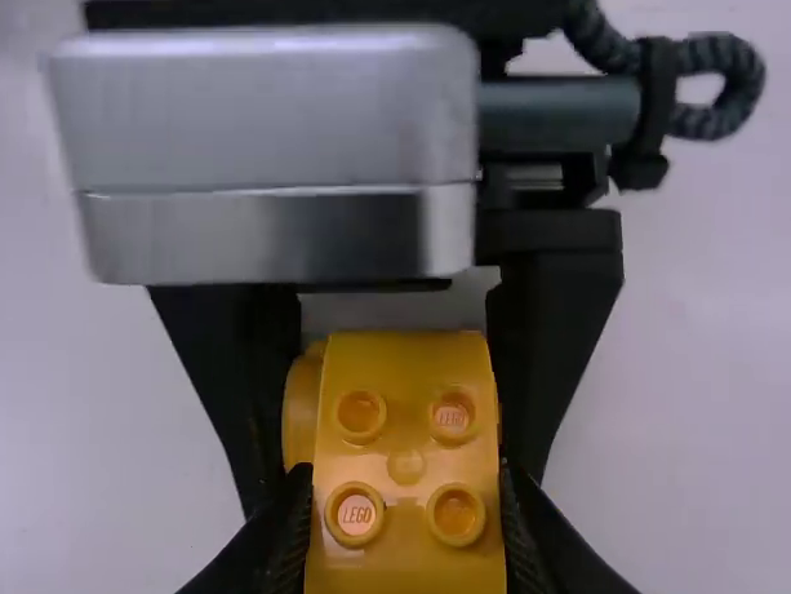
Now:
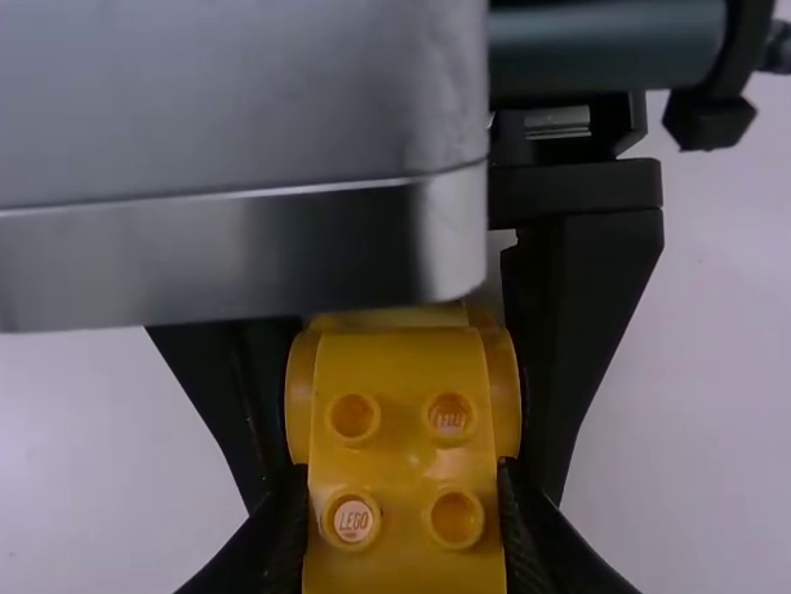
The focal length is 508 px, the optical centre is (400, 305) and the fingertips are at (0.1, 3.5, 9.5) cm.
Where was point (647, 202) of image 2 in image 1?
[609, 244]
